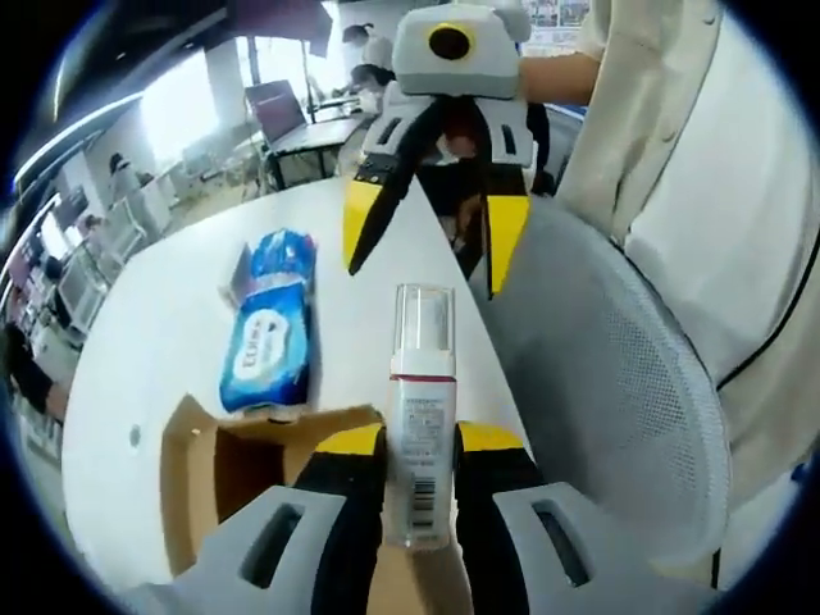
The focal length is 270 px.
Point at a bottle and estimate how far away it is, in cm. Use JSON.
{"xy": [423, 364], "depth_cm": 10.7}
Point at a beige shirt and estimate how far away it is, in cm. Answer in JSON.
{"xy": [624, 146], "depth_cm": 16.7}
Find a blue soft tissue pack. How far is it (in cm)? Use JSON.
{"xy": [265, 368], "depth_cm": 26.8}
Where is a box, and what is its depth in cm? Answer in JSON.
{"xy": [218, 464], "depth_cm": 15.3}
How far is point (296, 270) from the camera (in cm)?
37.7
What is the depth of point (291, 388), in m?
0.256
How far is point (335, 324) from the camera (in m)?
0.354
